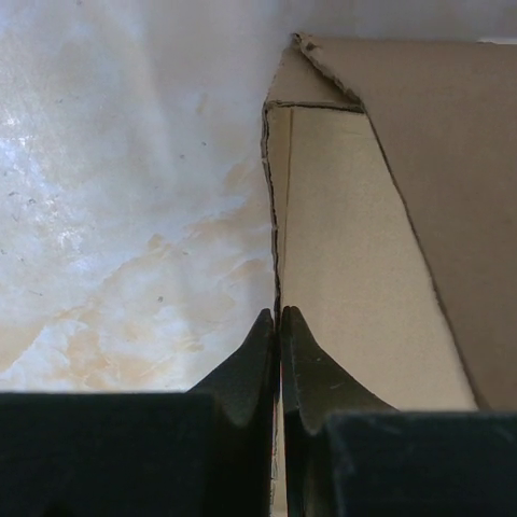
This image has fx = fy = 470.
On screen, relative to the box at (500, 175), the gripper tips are lower.
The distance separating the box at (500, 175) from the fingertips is 78 mm.
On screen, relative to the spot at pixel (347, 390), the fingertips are higher.
